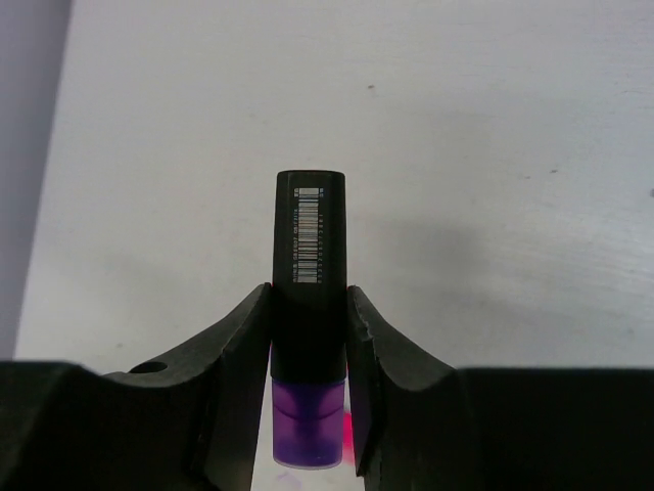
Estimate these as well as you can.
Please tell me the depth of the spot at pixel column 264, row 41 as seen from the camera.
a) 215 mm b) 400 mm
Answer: b
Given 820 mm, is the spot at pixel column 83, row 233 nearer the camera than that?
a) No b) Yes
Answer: b
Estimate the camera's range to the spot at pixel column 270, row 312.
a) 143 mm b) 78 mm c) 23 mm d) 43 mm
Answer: a
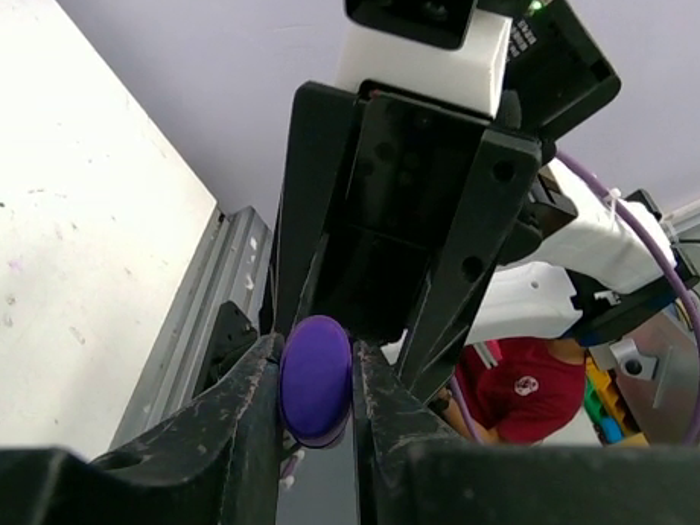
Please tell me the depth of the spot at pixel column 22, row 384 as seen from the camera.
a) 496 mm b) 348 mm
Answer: b
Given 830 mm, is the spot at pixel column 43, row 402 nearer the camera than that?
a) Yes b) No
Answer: a
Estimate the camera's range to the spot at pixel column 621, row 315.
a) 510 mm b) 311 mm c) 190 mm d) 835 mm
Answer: a
